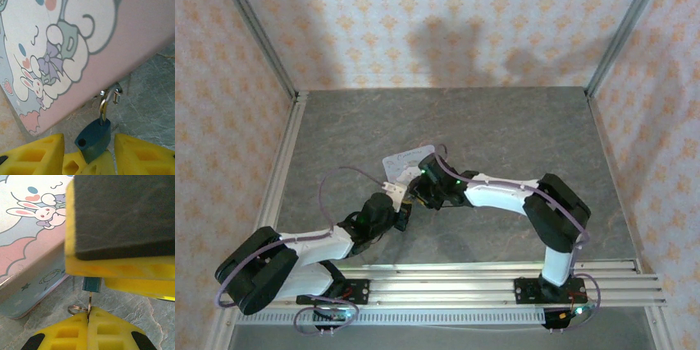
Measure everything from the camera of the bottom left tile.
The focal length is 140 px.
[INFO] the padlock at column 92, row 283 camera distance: 8.3 cm
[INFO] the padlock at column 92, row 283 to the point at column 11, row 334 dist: 9.0 cm
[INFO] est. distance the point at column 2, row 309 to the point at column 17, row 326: 4.4 cm
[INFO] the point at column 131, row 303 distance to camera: 14.9 cm
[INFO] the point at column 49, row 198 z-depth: 9.9 cm
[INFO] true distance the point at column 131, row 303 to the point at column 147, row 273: 11.6 cm
